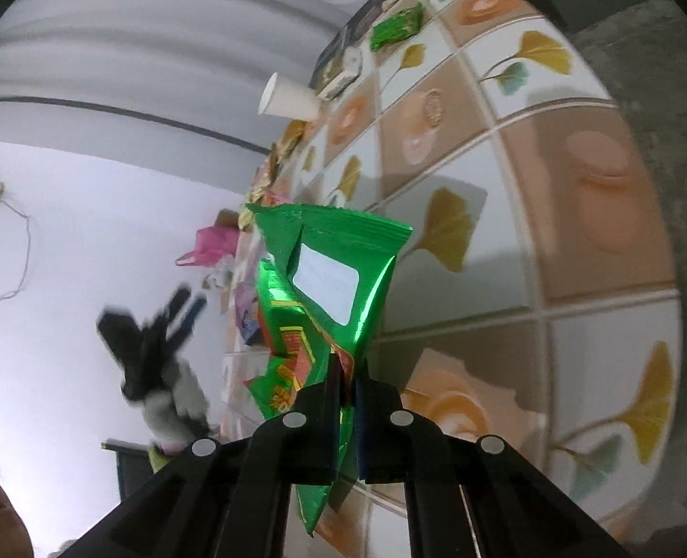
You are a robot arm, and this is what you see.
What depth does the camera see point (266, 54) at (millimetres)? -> 850
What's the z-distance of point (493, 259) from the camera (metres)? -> 0.124
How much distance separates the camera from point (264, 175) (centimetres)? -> 54.0
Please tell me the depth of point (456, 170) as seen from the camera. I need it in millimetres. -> 154
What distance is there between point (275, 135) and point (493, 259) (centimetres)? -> 139.1
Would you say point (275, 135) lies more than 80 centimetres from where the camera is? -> yep
